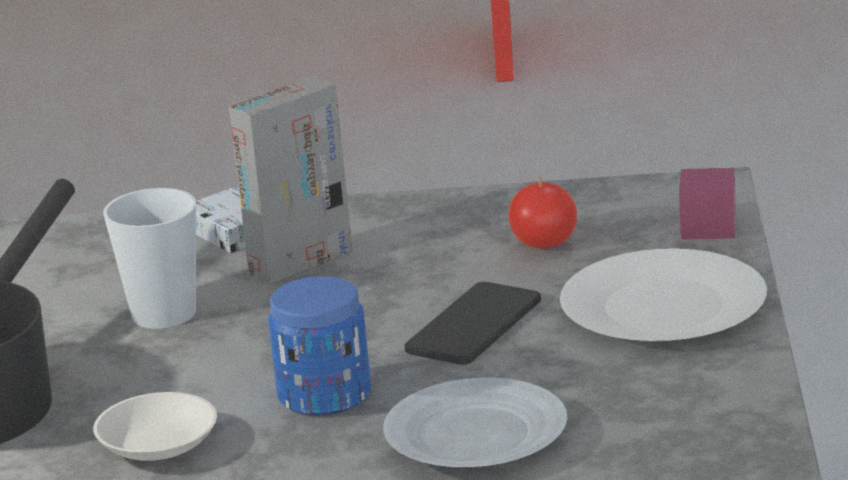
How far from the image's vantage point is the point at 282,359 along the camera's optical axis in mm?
2580

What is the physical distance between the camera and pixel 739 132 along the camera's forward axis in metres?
5.271

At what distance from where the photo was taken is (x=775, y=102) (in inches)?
212.01

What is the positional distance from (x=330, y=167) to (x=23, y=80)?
3.044 metres

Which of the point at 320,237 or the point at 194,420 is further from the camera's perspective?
the point at 320,237

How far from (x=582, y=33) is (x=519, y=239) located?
2.961 meters

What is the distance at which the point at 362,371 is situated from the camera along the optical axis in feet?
8.512

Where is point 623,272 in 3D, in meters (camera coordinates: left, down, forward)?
(-0.194, 0.032, 2.788)

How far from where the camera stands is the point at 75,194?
5.259m

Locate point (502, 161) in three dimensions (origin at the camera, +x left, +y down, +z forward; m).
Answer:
(-0.143, -0.143, 5.238)

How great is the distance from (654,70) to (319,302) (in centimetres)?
308.1

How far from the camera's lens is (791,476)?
2429 mm

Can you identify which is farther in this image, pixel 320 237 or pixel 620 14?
pixel 620 14

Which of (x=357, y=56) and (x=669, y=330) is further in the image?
(x=357, y=56)

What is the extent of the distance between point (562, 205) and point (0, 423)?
2.009 feet

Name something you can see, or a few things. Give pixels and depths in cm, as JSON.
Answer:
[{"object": "plate", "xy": [475, 422], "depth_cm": 255.2}, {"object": "jar", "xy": [319, 346], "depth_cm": 255.9}]

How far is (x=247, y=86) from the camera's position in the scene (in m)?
5.675

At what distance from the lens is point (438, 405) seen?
8.447 ft
